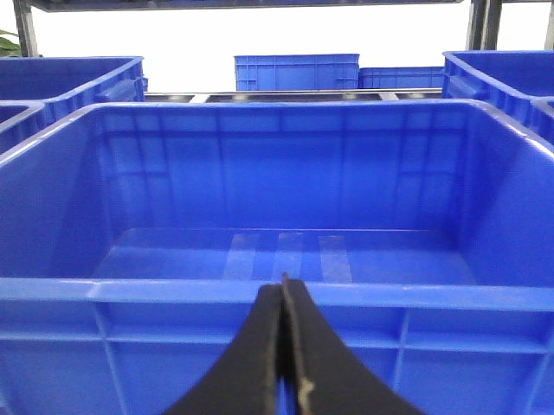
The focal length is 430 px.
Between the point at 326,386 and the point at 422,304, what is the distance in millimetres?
127

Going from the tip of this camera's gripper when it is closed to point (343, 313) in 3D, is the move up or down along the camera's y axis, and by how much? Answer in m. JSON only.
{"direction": "down", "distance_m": 0.020}

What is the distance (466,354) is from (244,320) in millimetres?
105

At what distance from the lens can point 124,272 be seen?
462mm

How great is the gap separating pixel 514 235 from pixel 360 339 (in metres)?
0.238

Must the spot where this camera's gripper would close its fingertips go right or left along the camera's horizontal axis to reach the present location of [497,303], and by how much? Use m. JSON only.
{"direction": "right", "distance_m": 0.090}

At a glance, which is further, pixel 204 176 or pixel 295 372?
pixel 204 176

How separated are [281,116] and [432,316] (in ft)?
1.039

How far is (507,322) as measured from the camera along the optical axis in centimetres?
19.0

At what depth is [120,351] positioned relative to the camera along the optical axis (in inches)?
8.19

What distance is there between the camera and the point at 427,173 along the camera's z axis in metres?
0.490

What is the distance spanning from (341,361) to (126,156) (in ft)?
1.525

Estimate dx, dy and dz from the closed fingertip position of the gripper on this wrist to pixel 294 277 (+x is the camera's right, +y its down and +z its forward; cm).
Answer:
(1.8, 5.1, 33.0)

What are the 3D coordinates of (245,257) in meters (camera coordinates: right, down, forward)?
(-0.033, 0.067, 0.481)

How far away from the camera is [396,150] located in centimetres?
47.9

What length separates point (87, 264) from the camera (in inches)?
17.68

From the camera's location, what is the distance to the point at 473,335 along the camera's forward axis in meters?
0.195

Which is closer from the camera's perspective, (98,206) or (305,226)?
(98,206)

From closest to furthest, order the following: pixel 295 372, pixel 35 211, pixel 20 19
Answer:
pixel 295 372 < pixel 35 211 < pixel 20 19

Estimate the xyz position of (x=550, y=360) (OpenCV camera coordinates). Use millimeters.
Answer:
(128, 76, 200)

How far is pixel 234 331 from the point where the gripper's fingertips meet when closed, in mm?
89

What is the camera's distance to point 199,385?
70mm

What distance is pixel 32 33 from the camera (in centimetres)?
199.8

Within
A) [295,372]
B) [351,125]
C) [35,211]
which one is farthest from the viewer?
[351,125]

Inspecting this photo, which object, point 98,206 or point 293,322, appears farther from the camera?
point 98,206

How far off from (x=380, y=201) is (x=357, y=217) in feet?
0.108

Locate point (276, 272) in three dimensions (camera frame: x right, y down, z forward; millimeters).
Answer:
(2, 80, 453)
